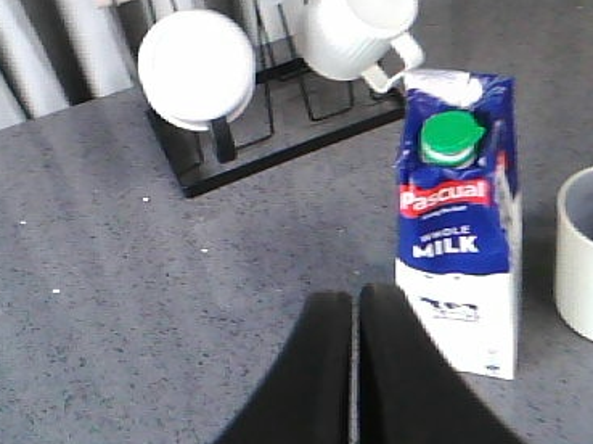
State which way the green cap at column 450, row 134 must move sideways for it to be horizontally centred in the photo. Left.
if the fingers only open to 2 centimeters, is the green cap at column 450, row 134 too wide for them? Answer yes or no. Yes.
